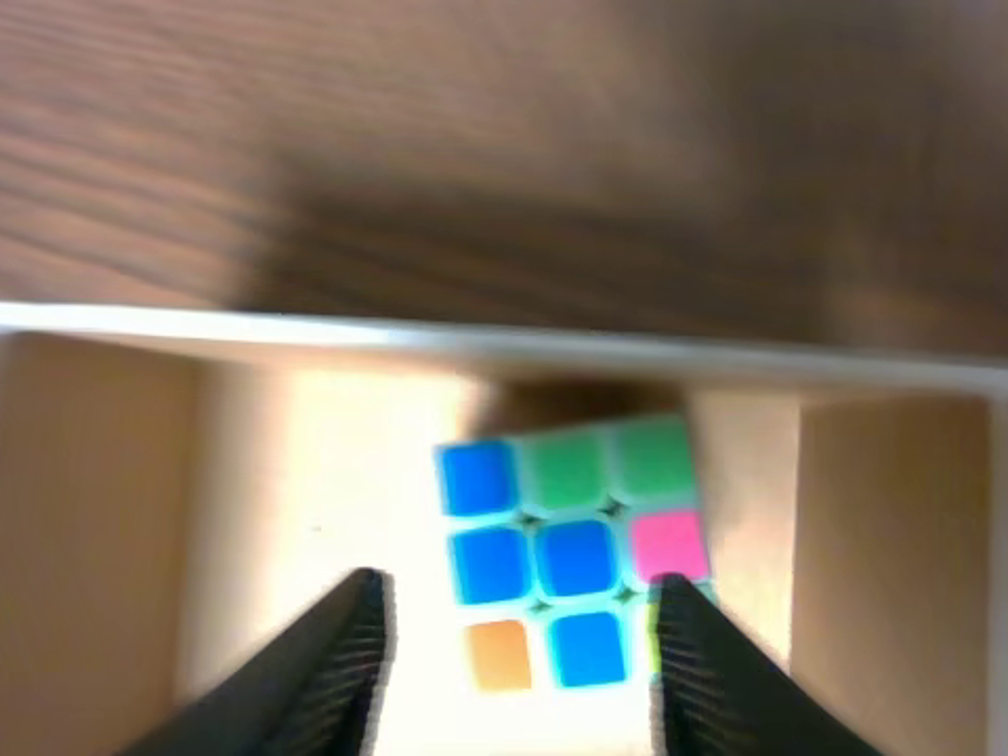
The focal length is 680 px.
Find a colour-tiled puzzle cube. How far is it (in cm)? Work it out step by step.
Pixel: (572, 502)
Opposite edges: (560, 431), (597, 682)
Apparent size = sqrt((597 - 560)**2 + (682 - 431)**2) = 254 px
Actual size ~ 5.3 cm
Depth = focal length * actual size / apparent size = 680 * 5.3 / 254 = 14.2 cm
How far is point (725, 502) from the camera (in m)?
0.200
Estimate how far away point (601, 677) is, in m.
0.143
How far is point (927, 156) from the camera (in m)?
0.206
